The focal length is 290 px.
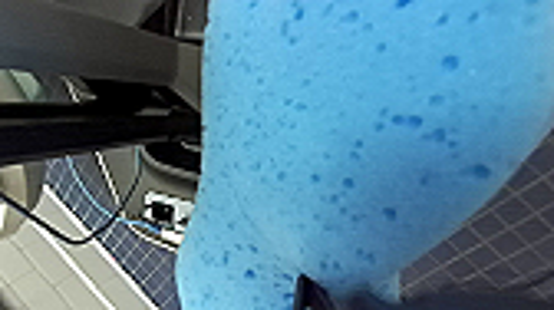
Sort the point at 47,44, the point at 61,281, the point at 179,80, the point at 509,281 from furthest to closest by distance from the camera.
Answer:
the point at 61,281 > the point at 509,281 > the point at 179,80 > the point at 47,44

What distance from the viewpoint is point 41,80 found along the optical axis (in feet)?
1.70

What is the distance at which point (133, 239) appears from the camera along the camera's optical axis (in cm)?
96.8

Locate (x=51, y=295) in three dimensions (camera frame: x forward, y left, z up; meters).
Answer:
(0.939, 0.718, -0.453)

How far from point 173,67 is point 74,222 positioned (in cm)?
118.4

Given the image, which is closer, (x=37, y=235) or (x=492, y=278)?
(x=492, y=278)

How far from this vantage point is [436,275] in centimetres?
61.5

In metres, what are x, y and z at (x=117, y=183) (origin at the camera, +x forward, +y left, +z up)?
(0.461, 0.244, -0.041)

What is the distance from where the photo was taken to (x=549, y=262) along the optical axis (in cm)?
52.7

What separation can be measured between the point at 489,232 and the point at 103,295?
1159mm

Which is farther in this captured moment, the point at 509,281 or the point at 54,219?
the point at 54,219

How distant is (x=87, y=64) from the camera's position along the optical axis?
0.478ft

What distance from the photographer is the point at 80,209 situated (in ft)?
3.44

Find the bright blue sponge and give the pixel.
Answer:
[364, 150]

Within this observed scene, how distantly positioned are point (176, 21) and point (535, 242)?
28.65 inches

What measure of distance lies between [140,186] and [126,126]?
11.20 inches

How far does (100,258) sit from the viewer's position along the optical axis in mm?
1078

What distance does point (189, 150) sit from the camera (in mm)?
414
